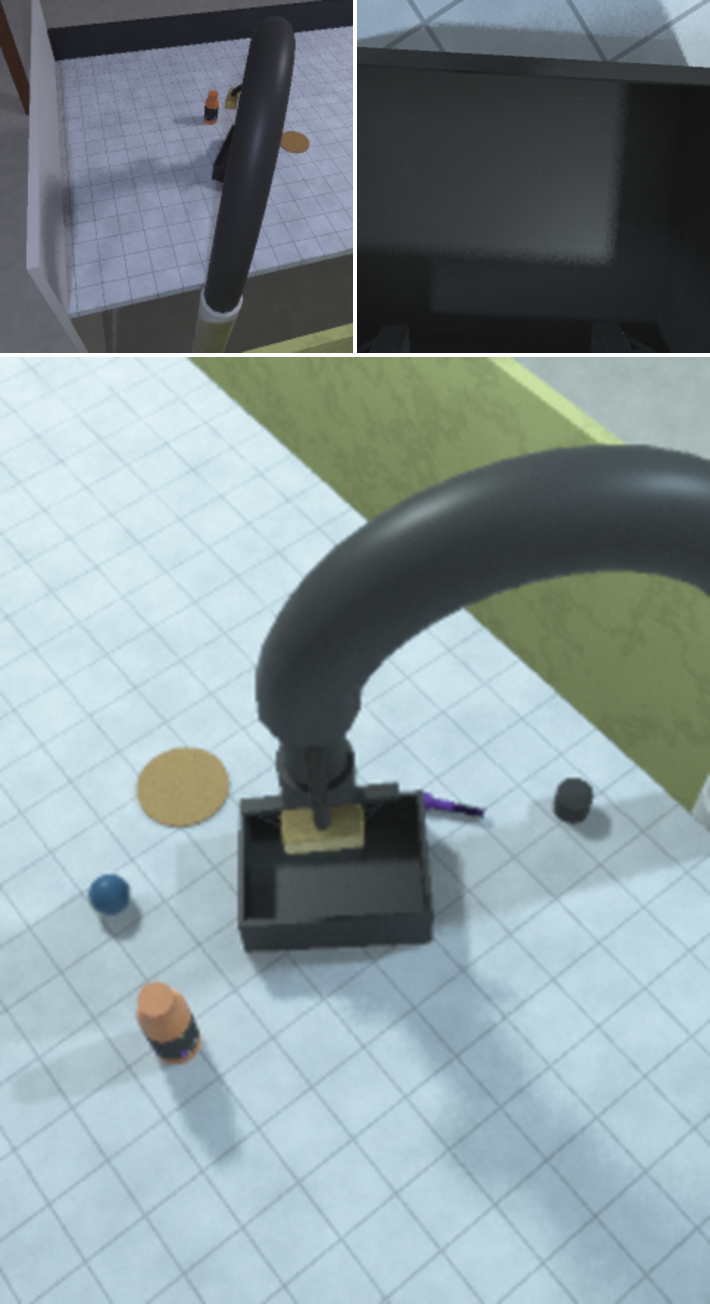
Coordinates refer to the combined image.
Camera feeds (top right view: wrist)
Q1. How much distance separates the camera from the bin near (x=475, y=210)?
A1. 20.6 centimeters, roughly.

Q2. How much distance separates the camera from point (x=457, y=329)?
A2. 21.8 centimeters, roughly.

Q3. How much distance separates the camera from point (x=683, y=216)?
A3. 19.6 centimeters, roughly.

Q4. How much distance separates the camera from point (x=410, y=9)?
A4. 18.9 centimeters, roughly.

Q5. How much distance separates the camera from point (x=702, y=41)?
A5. 20.1 centimeters, roughly.

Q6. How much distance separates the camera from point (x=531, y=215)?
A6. 20.9 centimeters, roughly.

